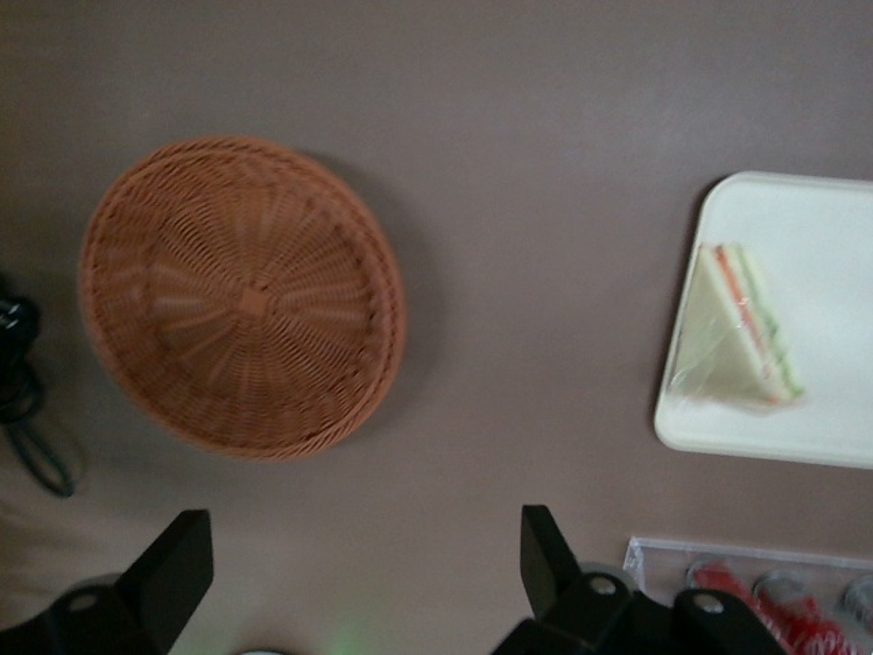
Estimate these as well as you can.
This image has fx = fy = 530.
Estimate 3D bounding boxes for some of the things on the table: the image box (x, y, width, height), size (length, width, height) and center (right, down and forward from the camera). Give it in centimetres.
brown wicker basket: [80, 136, 326, 322]; [28.1, 27.8, 5.4]; [-17.0, -2.2, 48.9] cm

